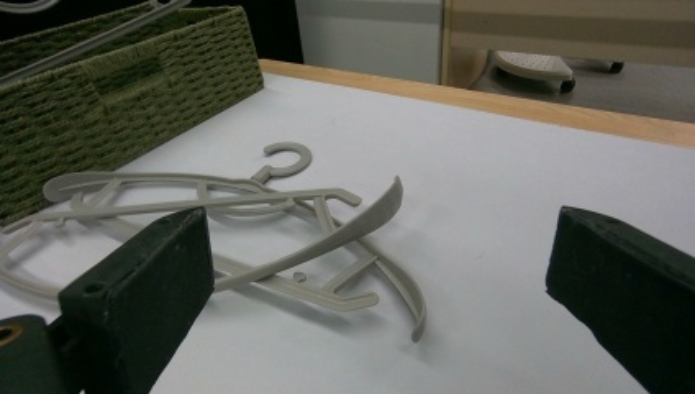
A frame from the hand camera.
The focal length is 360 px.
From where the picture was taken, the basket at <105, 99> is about 40.2cm away.
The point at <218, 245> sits 30.7cm from the camera.
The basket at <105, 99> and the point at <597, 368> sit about 50.6cm from each other.
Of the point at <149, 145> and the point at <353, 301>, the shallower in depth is the point at <353, 301>.
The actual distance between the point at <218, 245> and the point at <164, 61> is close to 27.0cm.
